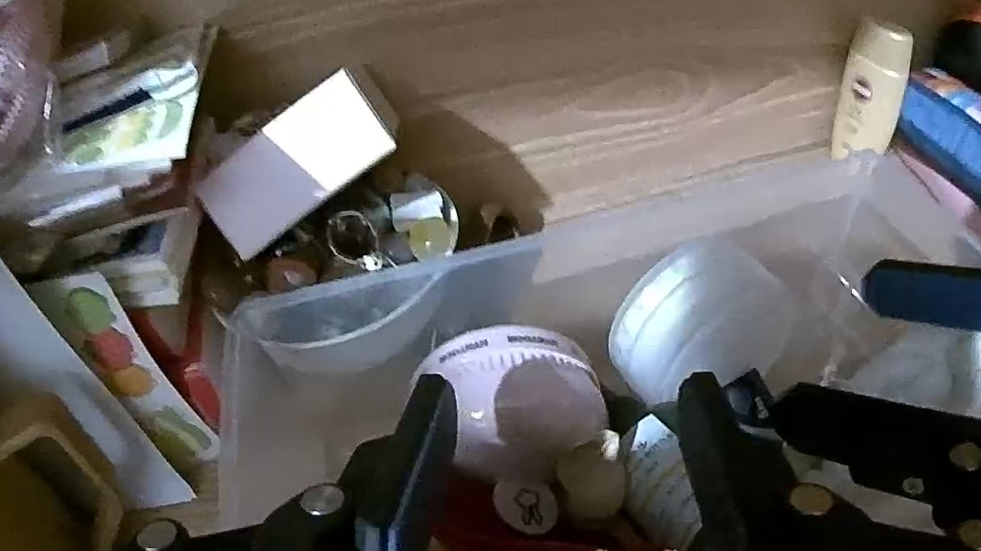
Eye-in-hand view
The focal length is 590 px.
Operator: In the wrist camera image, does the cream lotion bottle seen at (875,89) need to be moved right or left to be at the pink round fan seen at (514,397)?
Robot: Left.
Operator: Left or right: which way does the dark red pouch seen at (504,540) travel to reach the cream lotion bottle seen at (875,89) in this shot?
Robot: Right.
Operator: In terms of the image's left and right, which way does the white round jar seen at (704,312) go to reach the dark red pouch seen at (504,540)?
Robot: Left.
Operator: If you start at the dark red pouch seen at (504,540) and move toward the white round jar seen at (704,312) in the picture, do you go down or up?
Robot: Up.
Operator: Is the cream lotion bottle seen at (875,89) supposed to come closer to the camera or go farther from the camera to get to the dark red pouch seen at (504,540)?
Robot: Closer.
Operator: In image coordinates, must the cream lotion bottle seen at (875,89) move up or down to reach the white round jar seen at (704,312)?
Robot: Down.
